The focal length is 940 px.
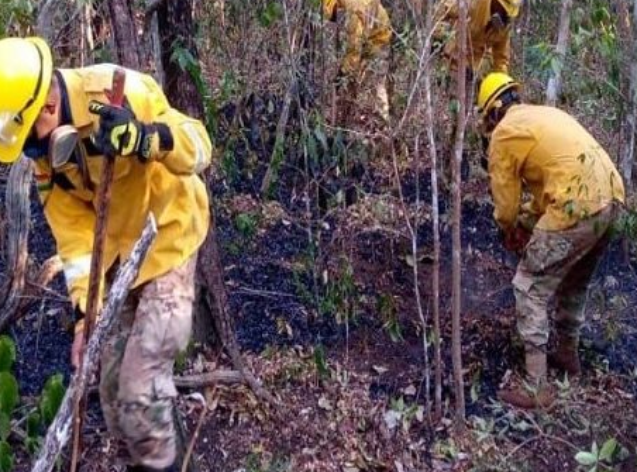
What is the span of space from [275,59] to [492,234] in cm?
179

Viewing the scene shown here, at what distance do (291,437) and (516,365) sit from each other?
4.33ft

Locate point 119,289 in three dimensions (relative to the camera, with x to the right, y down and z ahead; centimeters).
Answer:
(-38, 10, 181)

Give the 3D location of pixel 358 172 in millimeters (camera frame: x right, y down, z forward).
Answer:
(266, -420, 6193)

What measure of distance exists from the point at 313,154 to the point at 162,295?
5.07 ft

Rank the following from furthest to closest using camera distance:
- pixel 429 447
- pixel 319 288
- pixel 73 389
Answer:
pixel 319 288
pixel 429 447
pixel 73 389

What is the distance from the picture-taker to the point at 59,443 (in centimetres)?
178

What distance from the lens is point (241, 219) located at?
506 cm

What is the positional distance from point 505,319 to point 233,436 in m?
1.80

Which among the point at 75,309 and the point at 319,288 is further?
the point at 319,288

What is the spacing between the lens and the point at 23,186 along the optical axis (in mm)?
3617

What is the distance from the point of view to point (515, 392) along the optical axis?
14.1 feet

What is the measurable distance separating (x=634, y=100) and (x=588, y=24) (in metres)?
0.55

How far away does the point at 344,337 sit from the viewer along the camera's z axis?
4695 mm

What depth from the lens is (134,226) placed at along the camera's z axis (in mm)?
3223

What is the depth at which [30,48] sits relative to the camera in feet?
8.85

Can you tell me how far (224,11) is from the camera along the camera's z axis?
5499mm

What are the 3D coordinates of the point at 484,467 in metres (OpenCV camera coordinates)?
(0.67, 0.94, 3.78)

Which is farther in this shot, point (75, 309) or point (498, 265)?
point (498, 265)

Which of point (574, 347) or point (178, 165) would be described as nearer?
point (178, 165)

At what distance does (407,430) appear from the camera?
398cm

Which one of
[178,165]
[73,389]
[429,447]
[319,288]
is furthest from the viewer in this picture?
[319,288]

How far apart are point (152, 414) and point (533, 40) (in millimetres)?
5058
